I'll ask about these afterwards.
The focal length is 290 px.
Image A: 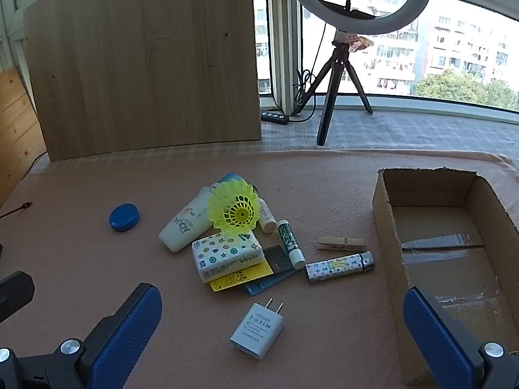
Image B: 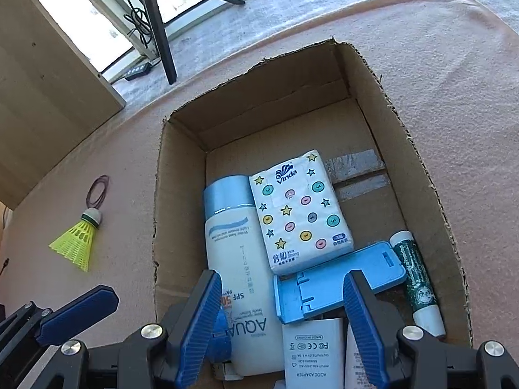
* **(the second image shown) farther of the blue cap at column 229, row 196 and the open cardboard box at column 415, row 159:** The blue cap
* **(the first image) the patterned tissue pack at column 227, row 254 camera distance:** 29 cm
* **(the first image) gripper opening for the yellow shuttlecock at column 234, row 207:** 6 cm
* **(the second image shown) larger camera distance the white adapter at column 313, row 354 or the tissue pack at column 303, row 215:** The tissue pack
